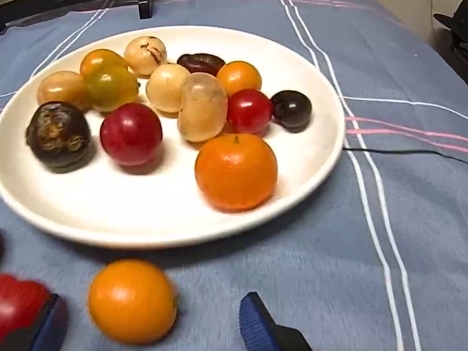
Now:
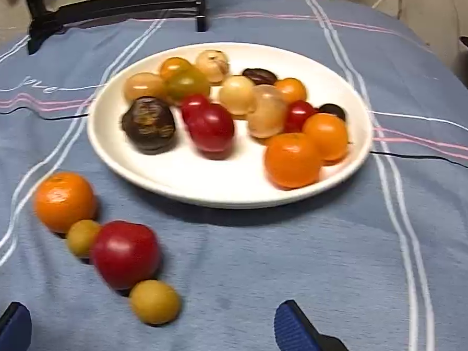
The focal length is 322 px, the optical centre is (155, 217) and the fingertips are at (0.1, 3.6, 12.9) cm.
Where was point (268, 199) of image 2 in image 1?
[201, 234]
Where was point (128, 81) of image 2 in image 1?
[42, 83]
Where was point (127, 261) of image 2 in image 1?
[10, 328]
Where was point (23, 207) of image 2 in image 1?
out of view
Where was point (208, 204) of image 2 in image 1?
[120, 246]
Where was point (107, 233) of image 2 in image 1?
out of view
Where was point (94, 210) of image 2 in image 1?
out of view
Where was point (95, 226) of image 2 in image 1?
out of view
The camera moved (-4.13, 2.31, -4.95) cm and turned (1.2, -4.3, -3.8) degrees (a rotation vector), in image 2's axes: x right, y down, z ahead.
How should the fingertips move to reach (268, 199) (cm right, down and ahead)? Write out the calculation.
Match in image 1: (201, 234)
Lens distortion: too large to triangulate
Estimated depth: about 18.4 cm
Right of the camera: about 6.8 cm
Down from the camera: about -1.1 cm
From the fingertips = (right, down, depth) - fingertips = (6.8, -1.1, 18.4) - (0.1, 3.6, 12.9) = (6.7, -4.7, 5.5) cm
If I closed now, would that point be between the fingertips? no
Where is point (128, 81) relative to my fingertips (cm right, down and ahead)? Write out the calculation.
Match in image 1: (42, 83)
Lens distortion: too large to triangulate
Estimated depth: about 30.1 cm
Right of the camera: about -2.7 cm
Down from the camera: about -13.6 cm
From the fingertips = (right, down, depth) - fingertips = (-2.7, -13.6, 30.1) - (0.1, 3.6, 12.9) = (-2.8, -17.2, 17.2) cm
If I closed now, would that point be between the fingertips? no
